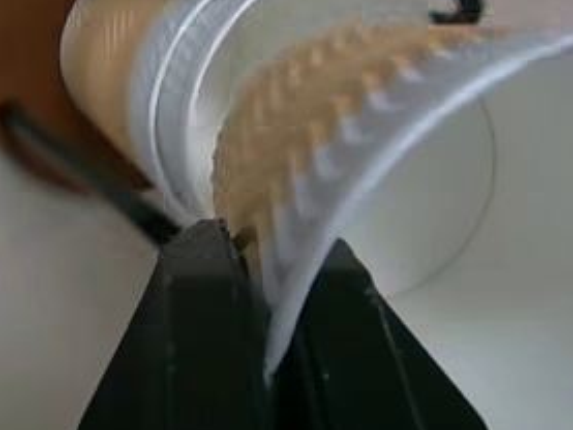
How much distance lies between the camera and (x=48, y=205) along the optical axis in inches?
11.38

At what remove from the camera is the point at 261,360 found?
6.4 centimetres

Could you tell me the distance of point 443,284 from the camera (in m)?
0.141

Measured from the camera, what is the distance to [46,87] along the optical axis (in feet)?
0.855

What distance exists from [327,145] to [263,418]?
2.6cm

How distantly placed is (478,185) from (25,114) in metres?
0.169

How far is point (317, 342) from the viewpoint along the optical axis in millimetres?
68

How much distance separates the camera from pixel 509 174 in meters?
0.130

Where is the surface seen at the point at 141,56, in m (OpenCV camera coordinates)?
(-0.033, -0.036, 0.181)

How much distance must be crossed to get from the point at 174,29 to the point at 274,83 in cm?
8.7

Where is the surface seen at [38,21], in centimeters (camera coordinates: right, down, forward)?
(-7.9, -6.2, 25.1)

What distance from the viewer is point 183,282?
2.74 inches

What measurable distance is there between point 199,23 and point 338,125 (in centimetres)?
10.7

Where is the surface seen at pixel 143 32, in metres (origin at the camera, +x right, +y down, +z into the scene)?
(-0.032, -0.041, 0.181)

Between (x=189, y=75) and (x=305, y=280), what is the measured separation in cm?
10.9

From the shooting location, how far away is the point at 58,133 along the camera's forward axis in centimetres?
26.8

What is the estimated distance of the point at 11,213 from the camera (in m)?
0.282
